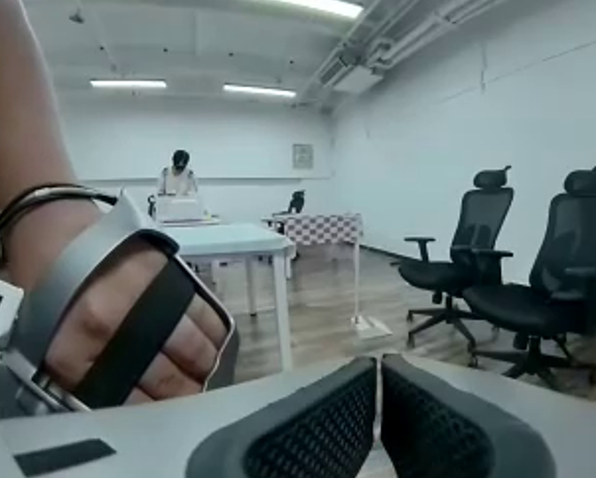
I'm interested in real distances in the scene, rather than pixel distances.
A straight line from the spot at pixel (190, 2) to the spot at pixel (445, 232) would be 4.13 m long.
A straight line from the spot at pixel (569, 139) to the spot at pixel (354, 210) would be 4.05 m long.
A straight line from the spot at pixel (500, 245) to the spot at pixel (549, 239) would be 1.42 m long.
